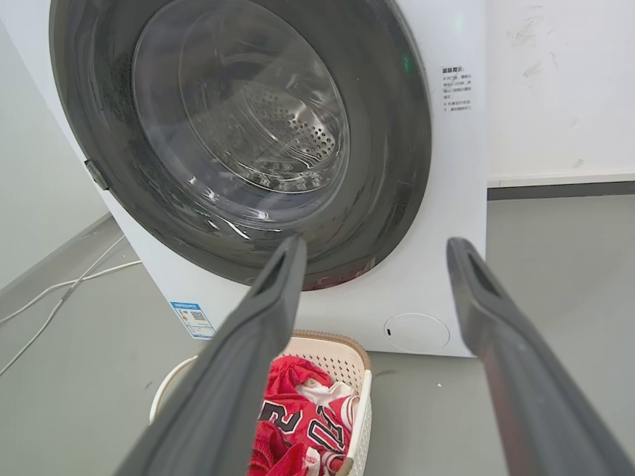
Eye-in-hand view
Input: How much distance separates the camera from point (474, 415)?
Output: 0.559 m
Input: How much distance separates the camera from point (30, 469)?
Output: 0.713 m
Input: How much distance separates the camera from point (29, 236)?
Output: 1.212 m
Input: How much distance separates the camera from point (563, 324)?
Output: 0.644 m
